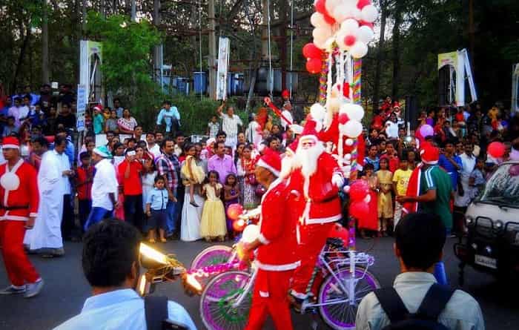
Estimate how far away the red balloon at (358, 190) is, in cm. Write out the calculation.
Edges: (359, 179), (359, 200)
Physical span ≈ 22.9 cm
Span in the image = 200 - 179 = 21 px
Focal length ≈ 570 px
Distance from the camera = focal length * physical span / span in the image = 570 * 22.9 / 21 = 621.6 cm
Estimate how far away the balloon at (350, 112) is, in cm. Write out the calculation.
Edges: (340, 108), (364, 114)
Physical span ≈ 27.4 cm
Span in the image = sqrt((364 - 340)^2 + (114 - 108)^2) = 25 px
Distance from the camera = focal length * physical span / span in the image = 570 * 27.4 / 25 = 624.7 cm
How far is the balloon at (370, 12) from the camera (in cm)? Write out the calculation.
Edges: (371, 3), (371, 23)
Physical span ≈ 22.4 cm
Span in the image = 23 - 3 = 20 px
Distance from the camera = focal length * physical span / span in the image = 570 * 22.4 / 20 = 638.4 cm
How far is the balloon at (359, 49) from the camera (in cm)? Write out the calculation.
Edges: (349, 50), (367, 49)
Physical span ≈ 21.6 cm
Span in the image = sqrt((367 - 349)^2 + (50 - 49)^2) = 18 px
Distance from the camera = focal length * physical span / span in the image = 570 * 21.6 / 18 = 684.0 cm
